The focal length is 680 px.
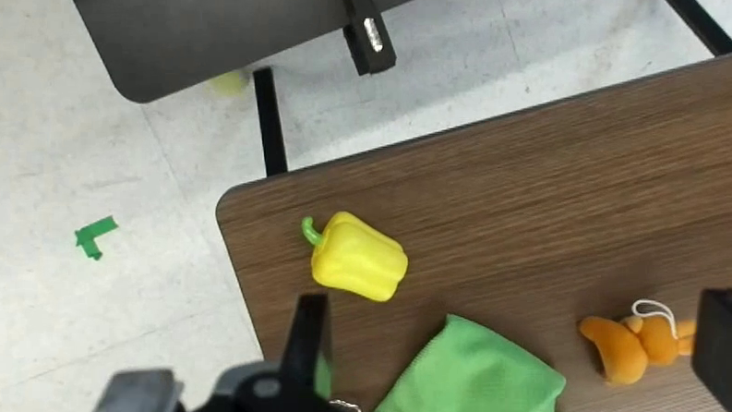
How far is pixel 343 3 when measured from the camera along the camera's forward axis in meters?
0.436

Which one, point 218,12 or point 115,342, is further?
point 115,342

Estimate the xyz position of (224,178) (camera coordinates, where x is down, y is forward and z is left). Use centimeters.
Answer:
(-4.6, 119.2, 24.4)

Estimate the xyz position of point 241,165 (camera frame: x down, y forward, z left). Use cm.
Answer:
(-6.8, 118.6, 21.4)

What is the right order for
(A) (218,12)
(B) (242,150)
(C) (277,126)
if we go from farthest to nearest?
(B) (242,150) > (C) (277,126) > (A) (218,12)

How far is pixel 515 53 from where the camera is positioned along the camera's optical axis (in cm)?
111.5

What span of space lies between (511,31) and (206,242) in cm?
63.7

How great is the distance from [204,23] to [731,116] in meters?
0.355

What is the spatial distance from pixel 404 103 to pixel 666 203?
27.66 inches

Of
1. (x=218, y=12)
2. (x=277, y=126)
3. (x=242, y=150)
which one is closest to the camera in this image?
(x=218, y=12)

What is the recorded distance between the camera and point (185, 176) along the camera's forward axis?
3.898 ft

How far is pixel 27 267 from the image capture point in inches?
47.89

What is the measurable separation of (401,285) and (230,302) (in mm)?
837

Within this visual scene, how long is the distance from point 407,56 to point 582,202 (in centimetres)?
69.7

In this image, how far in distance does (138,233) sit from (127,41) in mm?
825

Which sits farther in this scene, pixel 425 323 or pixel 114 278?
pixel 114 278

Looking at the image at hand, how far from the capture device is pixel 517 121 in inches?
17.86

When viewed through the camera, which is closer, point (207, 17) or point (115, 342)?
point (207, 17)

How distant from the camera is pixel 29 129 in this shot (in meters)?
1.158

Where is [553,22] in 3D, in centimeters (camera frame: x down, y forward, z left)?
(-29.7, 110.3, -30.4)

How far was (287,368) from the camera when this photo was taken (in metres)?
0.121

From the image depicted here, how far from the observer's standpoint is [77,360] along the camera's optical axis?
1268mm

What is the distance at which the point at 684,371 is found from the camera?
49.7 centimetres
